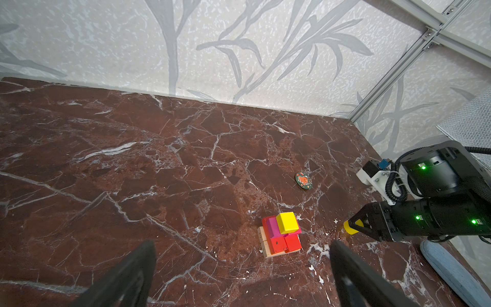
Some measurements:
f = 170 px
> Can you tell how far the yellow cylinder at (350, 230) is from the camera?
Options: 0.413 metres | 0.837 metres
0.413 metres
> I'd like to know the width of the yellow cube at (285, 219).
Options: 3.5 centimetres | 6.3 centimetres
3.5 centimetres
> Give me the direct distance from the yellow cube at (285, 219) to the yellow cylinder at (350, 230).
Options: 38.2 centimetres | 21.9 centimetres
21.9 centimetres
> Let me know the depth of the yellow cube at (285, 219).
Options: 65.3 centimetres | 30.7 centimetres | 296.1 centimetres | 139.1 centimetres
30.7 centimetres
